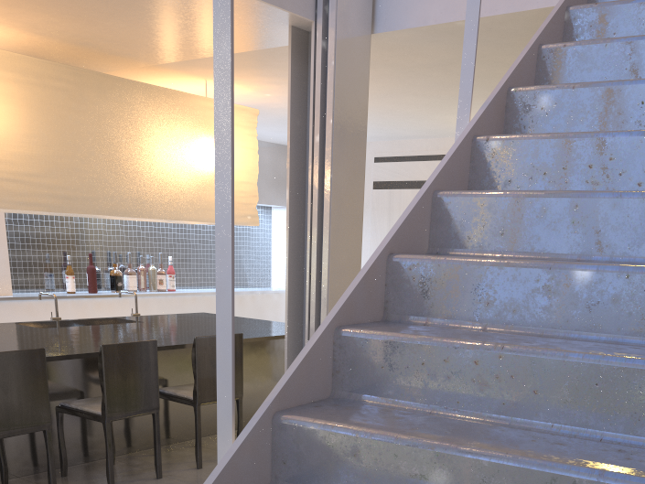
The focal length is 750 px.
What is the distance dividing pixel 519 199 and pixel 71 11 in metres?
1.57

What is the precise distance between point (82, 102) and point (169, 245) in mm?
1760

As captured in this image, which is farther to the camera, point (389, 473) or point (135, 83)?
point (135, 83)

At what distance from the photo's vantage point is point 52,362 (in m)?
2.28

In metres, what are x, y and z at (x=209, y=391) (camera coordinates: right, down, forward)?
(-0.35, 0.45, 2.34)

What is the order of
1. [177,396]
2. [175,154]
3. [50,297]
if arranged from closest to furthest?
[177,396] → [175,154] → [50,297]

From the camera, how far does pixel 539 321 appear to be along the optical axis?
0.93 m

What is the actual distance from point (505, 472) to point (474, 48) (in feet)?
2.58

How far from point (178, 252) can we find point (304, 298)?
2181 millimetres

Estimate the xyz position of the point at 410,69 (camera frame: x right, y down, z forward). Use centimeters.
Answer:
(28, -51, 272)

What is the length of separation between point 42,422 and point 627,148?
1.51 metres

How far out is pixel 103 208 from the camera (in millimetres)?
2667

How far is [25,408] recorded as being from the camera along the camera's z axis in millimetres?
1899

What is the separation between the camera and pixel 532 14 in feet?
6.76

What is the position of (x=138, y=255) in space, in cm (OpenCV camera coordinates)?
(-96, 8, 417)

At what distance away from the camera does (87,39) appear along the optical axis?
2562mm

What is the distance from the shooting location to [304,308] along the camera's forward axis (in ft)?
7.63

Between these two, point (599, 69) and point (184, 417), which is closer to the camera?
point (599, 69)

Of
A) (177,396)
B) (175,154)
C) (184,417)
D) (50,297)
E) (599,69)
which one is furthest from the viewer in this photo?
(50,297)

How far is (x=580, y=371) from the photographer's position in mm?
773

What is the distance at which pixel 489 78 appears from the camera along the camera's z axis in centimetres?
277

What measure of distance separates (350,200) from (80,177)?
0.91 meters

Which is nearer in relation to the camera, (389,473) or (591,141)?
(389,473)
